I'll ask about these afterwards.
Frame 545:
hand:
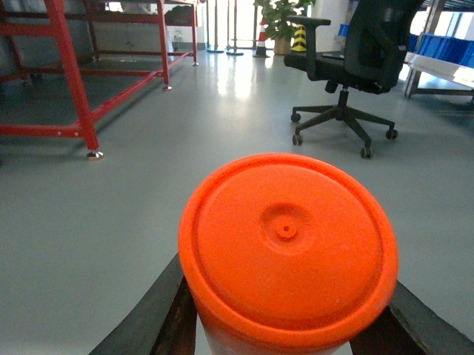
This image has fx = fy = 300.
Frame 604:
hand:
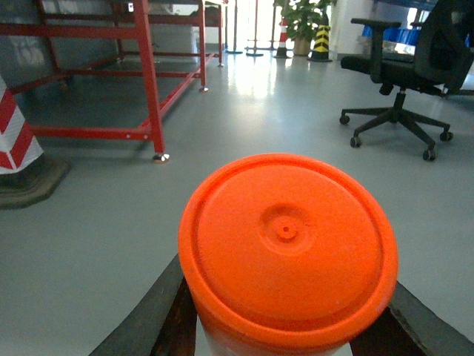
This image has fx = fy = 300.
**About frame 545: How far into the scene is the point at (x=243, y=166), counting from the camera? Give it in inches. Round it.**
3 in

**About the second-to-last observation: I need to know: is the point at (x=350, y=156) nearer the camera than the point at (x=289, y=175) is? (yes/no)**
no

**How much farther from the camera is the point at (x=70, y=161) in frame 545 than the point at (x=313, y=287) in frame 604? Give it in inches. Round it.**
53 in

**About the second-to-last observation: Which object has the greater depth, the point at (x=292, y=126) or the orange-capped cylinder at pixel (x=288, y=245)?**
the point at (x=292, y=126)

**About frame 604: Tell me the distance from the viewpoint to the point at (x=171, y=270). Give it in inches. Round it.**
3 in

